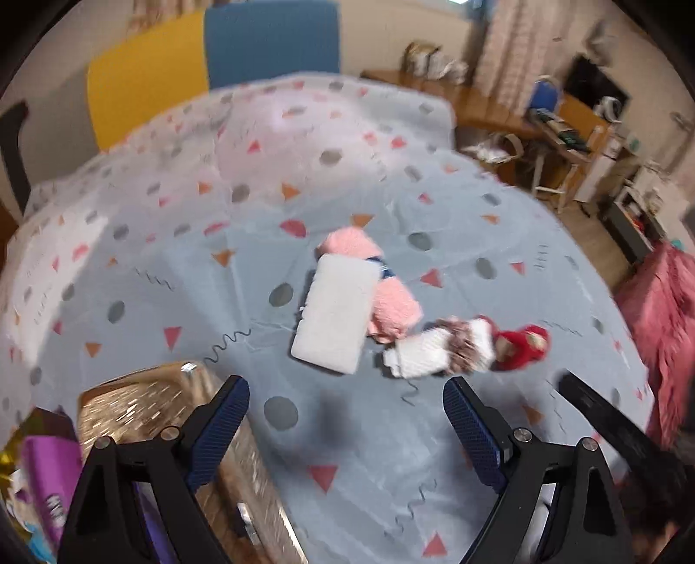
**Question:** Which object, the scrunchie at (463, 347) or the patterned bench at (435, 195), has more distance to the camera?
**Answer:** the patterned bench

